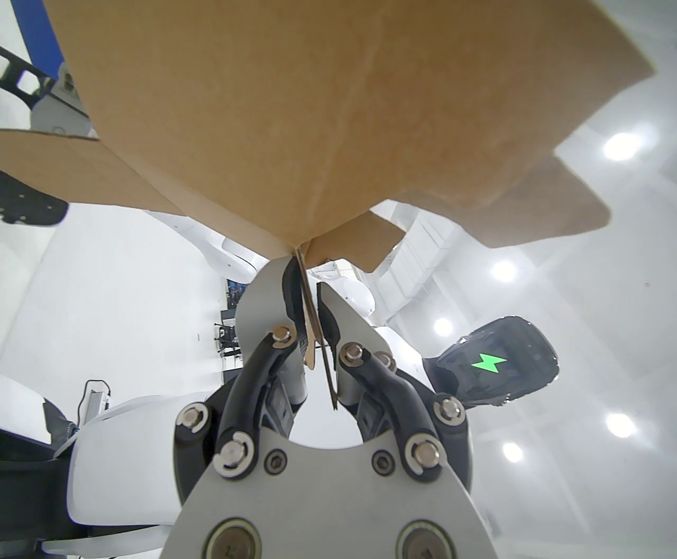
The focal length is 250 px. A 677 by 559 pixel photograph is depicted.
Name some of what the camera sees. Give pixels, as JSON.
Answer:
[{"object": "carton", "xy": [317, 105]}]

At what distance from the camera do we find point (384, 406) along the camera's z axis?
0.241 feet

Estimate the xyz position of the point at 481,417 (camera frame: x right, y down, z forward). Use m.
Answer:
(2.522, 2.173, 4.083)

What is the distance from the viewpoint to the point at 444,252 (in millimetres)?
5560

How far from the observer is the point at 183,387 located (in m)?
3.096

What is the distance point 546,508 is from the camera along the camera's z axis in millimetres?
3181

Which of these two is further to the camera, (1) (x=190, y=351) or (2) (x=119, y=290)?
(1) (x=190, y=351)

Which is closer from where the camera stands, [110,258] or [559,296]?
[110,258]

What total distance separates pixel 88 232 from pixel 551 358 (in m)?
2.571

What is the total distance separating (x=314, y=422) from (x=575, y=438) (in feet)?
14.854

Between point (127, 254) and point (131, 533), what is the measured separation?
2584 millimetres

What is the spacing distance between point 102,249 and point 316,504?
2578 millimetres

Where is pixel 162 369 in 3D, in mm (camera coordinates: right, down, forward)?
(-1773, 882, 2615)

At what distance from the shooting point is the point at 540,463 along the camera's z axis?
330.0 centimetres

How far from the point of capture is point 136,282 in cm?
236.5

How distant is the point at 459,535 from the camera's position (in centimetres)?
4.8

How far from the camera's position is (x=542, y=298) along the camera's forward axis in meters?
3.796

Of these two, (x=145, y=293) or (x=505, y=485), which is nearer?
(x=145, y=293)
